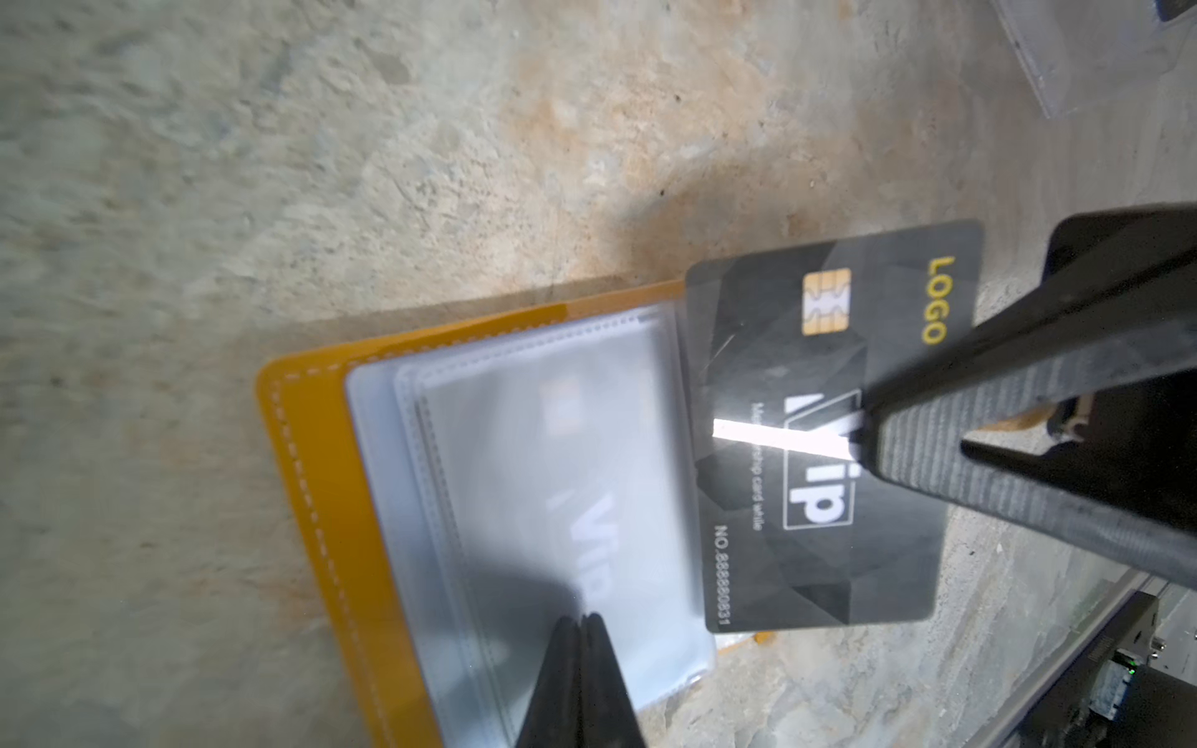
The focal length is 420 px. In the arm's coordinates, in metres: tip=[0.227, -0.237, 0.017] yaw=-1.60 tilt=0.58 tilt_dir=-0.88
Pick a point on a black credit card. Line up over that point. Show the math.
Black credit card: pixel (765, 518)
Where the gripper would land: (575, 620)
Offset right in the picture ≈ 0.043 m
Offset up in the picture ≈ 0.021 m
Picture right, in the arm's axes = (cos(yaw), sin(yaw)) = (cos(-1.60), sin(-1.60)) = (-0.029, -1.000)
Picture up, in the arm's axes = (-sin(yaw), cos(yaw)) = (1.000, -0.029)
Move = offset right × picture right + offset up × picture up = 0.043 × (-0.029, -1.000) + 0.021 × (1.000, -0.029) = (0.020, -0.044) m
Target = tip + move = (0.227, -0.237) + (0.020, -0.044) = (0.247, -0.281) m
Length of the move = √(0.020² + (-0.044)²) = 0.048 m
Lined up to begin with (within 0.02 m)? 0.048 ≥ 0.02, so no
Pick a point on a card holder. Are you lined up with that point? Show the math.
Card holder: pixel (311, 455)
Where the gripper would land: (575, 620)
Offset right in the picture ≈ -0.050 m
Offset up in the picture ≈ 0.043 m
Picture right, in the arm's axes = (cos(yaw), sin(yaw)) = (cos(-1.60), sin(-1.60)) = (-0.029, -1.000)
Picture up, in the arm's axes = (-sin(yaw), cos(yaw)) = (1.000, -0.029)
Move = offset right × picture right + offset up × picture up = -0.050 × (-0.029, -1.000) + 0.043 × (1.000, -0.029) = (0.044, 0.049) m
Target = tip + move = (0.227, -0.237) + (0.044, 0.049) = (0.271, -0.188) m
Length of the move = √(0.044² + 0.049²) = 0.066 m
Lined up (within 0.02 m)? 0.066 ≥ 0.02, so no
